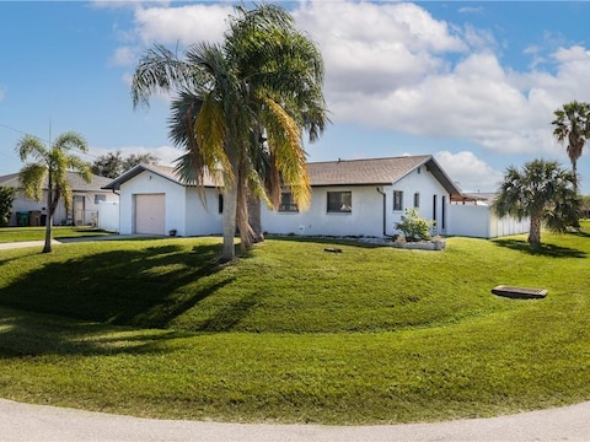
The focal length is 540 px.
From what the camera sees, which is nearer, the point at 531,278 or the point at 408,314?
the point at 408,314

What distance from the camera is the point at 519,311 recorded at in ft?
37.4

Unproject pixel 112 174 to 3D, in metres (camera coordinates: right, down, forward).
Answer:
(-19.79, -5.00, 57.91)

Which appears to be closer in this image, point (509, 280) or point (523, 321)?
point (523, 321)

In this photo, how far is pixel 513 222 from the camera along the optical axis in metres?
33.1

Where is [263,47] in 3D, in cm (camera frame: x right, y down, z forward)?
(-80, -441, 1363)

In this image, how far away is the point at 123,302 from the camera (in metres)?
12.1

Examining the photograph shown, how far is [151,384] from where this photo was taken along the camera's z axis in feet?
22.2

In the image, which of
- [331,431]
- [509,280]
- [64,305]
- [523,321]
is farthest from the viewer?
[509,280]

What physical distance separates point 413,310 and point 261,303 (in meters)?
3.22

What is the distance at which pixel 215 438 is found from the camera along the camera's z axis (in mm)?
5184

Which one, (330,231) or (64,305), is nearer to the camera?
(64,305)

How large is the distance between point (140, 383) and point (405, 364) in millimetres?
3565

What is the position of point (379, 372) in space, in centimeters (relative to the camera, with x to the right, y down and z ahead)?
(112, 201, 717)

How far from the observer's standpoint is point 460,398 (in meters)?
6.32

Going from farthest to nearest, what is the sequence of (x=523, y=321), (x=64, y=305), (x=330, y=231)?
(x=330, y=231) → (x=64, y=305) → (x=523, y=321)

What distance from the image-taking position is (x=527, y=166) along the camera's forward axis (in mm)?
25798

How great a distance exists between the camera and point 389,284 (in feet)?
42.5

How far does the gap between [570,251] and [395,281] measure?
15659 mm

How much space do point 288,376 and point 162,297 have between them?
581 cm

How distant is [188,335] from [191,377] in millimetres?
2811

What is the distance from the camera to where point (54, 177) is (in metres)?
17.1

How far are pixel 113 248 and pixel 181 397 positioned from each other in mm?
11672
